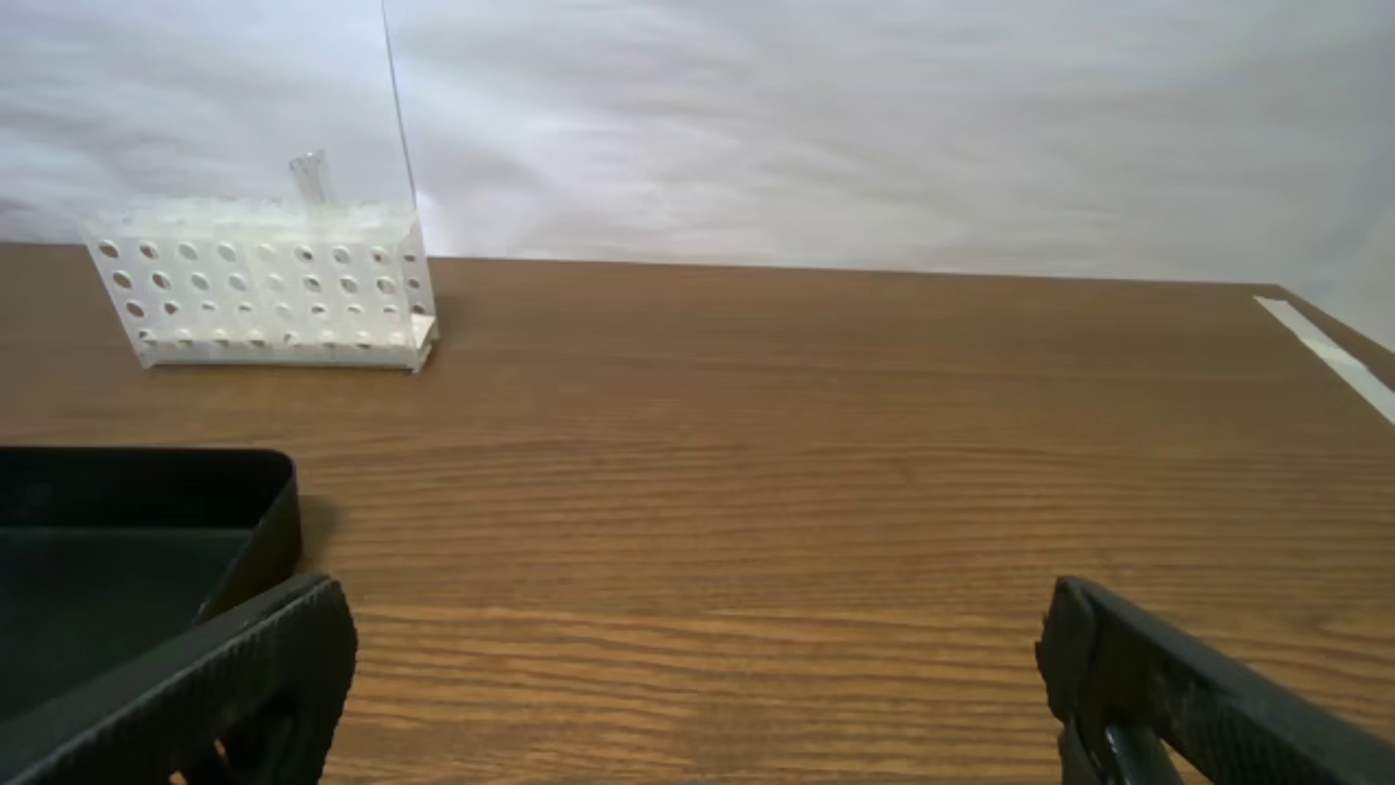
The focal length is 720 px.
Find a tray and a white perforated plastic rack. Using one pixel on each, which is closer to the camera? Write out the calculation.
Tray: at (147, 533), depth ≈ 33.2 cm
White perforated plastic rack: at (249, 282), depth ≈ 43.0 cm
Compare the depths: 33.2 < 43.0
Closer: tray
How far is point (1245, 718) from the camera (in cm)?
6.4
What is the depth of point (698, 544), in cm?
34.4
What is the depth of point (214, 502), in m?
0.329
